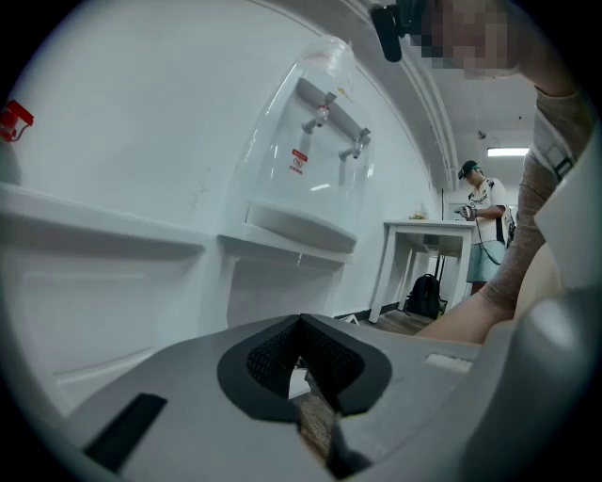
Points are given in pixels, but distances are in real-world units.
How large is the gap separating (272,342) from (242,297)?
303 mm

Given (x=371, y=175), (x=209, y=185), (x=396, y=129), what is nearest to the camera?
(x=209, y=185)

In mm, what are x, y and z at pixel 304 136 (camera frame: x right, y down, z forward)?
(6, -216, 253)

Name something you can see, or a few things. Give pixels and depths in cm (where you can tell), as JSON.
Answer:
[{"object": "backpack", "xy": [426, 294], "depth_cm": 132.8}, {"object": "taps", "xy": [323, 114], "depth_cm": 21.3}, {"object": "white table", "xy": [442, 226]}, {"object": "standing person", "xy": [484, 217]}]

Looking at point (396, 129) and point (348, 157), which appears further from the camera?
point (396, 129)

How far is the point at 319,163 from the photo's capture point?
27.9 cm

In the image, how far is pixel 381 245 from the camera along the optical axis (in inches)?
39.57

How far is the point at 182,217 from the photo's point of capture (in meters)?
0.343

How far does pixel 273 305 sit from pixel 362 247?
0.693m

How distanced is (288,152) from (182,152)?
361 mm

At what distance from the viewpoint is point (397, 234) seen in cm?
100.6

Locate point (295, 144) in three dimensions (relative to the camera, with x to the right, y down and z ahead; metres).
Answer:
(-0.010, -0.188, 0.244)

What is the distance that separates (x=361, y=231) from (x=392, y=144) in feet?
3.496

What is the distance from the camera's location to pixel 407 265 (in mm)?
1439

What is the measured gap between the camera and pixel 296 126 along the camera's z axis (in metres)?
0.241

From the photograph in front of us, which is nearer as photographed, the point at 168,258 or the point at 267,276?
the point at 168,258

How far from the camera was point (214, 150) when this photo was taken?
1.212 ft

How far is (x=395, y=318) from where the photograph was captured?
1134 millimetres
